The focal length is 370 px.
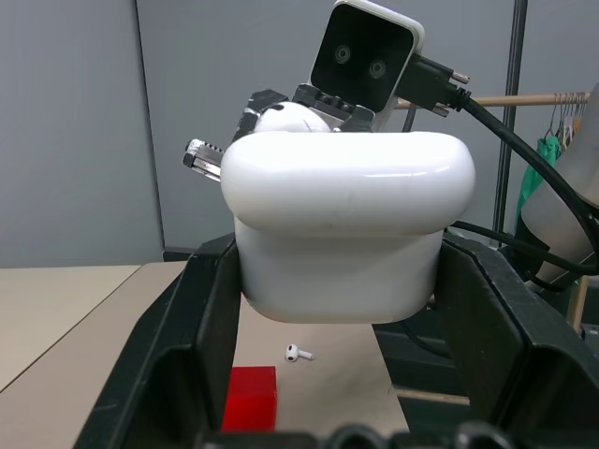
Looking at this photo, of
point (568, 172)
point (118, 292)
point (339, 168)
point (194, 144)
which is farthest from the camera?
point (118, 292)

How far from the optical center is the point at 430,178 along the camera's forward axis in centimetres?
7.0

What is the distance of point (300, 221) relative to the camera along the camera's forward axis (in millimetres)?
72

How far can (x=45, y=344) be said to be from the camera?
17.08 inches

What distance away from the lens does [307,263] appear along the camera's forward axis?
8.5cm

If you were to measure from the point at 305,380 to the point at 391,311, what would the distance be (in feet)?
0.979

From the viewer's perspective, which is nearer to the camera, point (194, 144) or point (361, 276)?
point (361, 276)

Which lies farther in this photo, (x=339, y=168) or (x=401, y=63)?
(x=401, y=63)

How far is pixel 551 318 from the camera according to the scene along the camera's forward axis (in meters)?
0.061

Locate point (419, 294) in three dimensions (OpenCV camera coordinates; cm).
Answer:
(2.8, 1.6, 8.7)

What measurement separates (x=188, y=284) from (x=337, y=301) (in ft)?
0.116

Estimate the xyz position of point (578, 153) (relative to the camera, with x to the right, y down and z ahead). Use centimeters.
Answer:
(19.0, -4.9, 24.8)

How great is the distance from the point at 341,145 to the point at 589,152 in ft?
0.819

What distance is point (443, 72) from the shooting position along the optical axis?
17.8 centimetres

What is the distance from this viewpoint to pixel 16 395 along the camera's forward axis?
350mm

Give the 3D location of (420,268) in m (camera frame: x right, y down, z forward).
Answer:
(0.028, 0.010, 0.085)

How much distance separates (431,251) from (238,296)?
49 millimetres

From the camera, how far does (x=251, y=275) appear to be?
9.0 centimetres

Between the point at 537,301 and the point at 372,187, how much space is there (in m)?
0.035

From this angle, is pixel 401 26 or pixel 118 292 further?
pixel 118 292

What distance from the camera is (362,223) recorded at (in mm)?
72

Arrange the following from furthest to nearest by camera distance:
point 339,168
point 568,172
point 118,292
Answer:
1. point 118,292
2. point 568,172
3. point 339,168

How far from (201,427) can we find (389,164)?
2.39 inches
